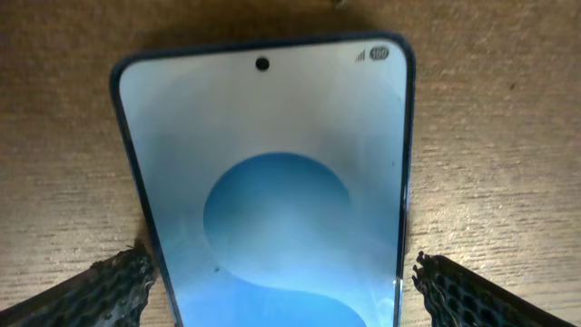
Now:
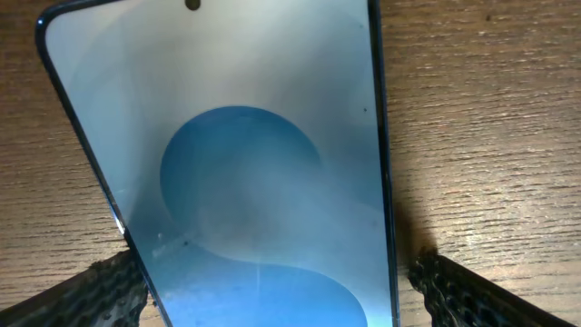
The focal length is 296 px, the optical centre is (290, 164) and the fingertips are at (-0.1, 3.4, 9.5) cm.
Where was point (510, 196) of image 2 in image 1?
[517, 228]
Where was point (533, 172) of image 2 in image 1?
[535, 208]
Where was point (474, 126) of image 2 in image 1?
[494, 171]
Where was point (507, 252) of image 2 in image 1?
[511, 274]
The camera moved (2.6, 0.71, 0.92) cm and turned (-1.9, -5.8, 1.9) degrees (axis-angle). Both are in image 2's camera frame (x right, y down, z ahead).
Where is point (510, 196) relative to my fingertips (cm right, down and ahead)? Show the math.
In image 1: (517, 228)
Lens distortion: small
With the camera's turn undone = (517, 228) rotated by (1.9, 5.8, -1.9) degrees = (569, 214)
Shift in x = 569 - 510 = 59 px
Pixels from centre = 569 - 290 = 279 px
Depth = (focal length × move right - pixels from centre × move ahead) / shift = (296 × 2.6 - 279 × 0.92) / 59 = (769.6 - 256.68) / 59 = 512.92 / 59 = 8.7 cm
Right of the camera = (x - centre x) × depth / focal length = (510 - 290) × 8.7 / 296 = 6.5 cm
Down from the camera = (y - centre y) × depth / focal length = (196 - 164) × 8.7 / 296 = 0.9 cm
From the fingertips = (right, down, depth) - fingertips = (6.5, 0.9, 8.7) - (-0.1, 3.4, 9.5) = (6.6, -2.5, -0.8) cm
Would closing now pinch that exact spot? no
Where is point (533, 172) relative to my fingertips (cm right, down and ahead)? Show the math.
In image 1: (535, 208)
Lens distortion: small
With the camera's turn undone = (535, 208) rotated by (1.9, 5.8, -1.9) degrees = (590, 192)
Shift in x = 590 - 533 = 57 px
Pixels from centre = 590 - 290 = 300 px
Depth = (focal length × move right - pixels from centre × move ahead) / shift = (296 × 2.6 - 300 × 0.92) / 57 = (769.6 - 276) / 57 = 493.6 / 57 = 8.7 cm
Right of the camera = (x - centre x) × depth / focal length = (533 - 290) × 8.7 / 296 = 7.1 cm
Down from the camera = (y - centre y) × depth / focal length = (172 - 164) × 8.7 / 296 = 0.2 cm
From the fingertips = (right, down, depth) - fingertips = (7.1, 0.2, 8.7) - (-0.1, 3.4, 9.5) = (7.2, -3.2, -0.8) cm
Would closing now pinch that exact spot? no
